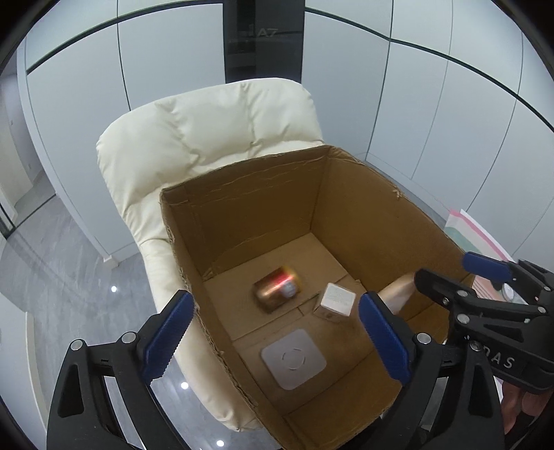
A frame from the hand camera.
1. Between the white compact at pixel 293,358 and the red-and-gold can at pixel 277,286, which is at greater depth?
The red-and-gold can.
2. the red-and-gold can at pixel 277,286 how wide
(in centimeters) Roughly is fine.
About 5 cm.
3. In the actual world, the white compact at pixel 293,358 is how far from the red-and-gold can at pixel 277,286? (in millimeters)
About 117 mm.
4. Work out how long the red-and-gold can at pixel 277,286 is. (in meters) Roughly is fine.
About 0.08 m.
